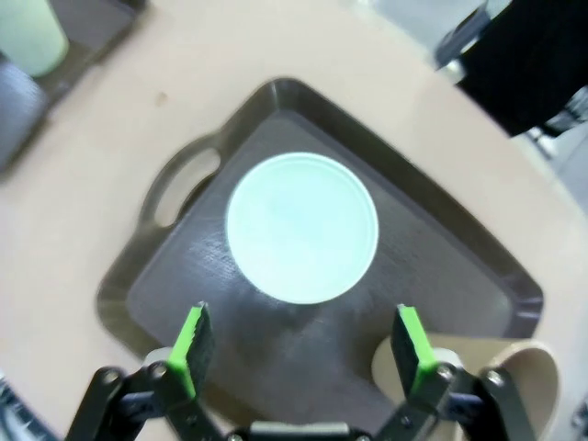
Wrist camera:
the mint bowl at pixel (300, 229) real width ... 4in
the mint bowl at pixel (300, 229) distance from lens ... 10in
